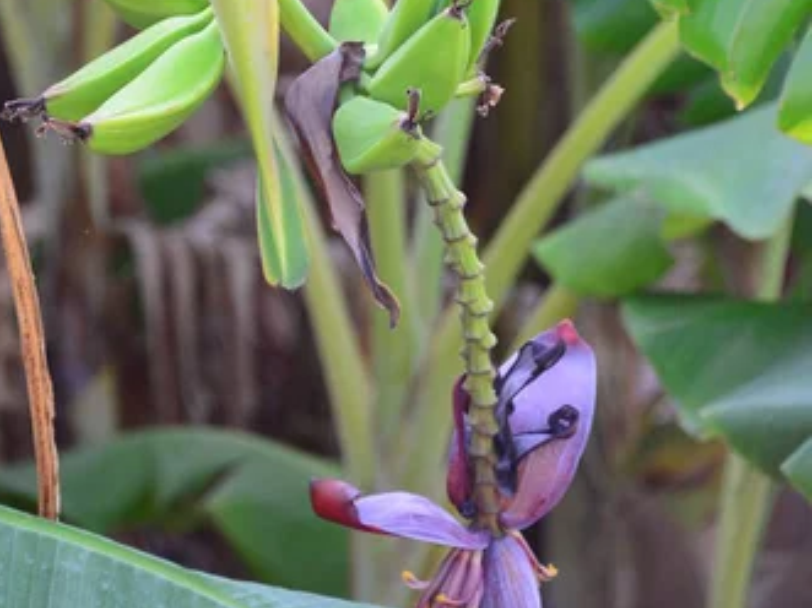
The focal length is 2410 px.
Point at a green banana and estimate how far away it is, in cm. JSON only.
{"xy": [104, 74], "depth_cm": 143.9}
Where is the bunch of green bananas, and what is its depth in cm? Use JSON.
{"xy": [418, 33], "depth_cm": 135.6}
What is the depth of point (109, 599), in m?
1.534
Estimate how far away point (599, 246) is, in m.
2.494
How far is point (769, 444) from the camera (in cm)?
202.9
